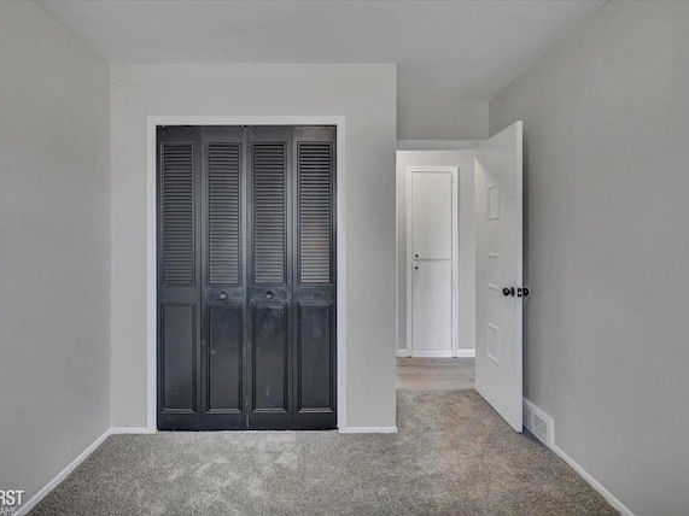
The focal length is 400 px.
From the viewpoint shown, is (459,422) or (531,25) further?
(459,422)

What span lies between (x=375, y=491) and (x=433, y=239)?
3.04m

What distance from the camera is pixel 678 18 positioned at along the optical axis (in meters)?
1.61

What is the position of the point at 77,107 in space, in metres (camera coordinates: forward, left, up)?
(2.26, 1.55, 0.87)

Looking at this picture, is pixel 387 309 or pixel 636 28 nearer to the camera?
pixel 636 28

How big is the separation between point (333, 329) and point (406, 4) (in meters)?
1.93

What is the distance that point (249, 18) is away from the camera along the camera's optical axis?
6.82 feet

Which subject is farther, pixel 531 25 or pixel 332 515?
pixel 531 25

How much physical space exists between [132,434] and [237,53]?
8.42 ft

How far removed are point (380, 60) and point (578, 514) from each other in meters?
2.73

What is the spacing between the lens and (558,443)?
2.42 metres

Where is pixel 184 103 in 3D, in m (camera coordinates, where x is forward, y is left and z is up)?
(2.64, 1.08, 1.04)

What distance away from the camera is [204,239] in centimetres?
267

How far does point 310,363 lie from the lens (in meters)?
2.69

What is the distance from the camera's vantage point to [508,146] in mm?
2753

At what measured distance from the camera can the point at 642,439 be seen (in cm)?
178

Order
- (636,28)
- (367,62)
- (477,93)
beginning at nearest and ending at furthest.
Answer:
(636,28)
(367,62)
(477,93)

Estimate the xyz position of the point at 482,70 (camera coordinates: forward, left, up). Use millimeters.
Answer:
(2794, -958, 1309)

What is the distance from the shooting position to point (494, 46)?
244cm

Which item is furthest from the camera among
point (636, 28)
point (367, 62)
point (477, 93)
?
point (477, 93)

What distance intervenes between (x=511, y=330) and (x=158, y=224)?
8.18 ft

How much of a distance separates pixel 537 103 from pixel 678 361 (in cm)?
178

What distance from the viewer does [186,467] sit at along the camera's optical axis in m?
2.22
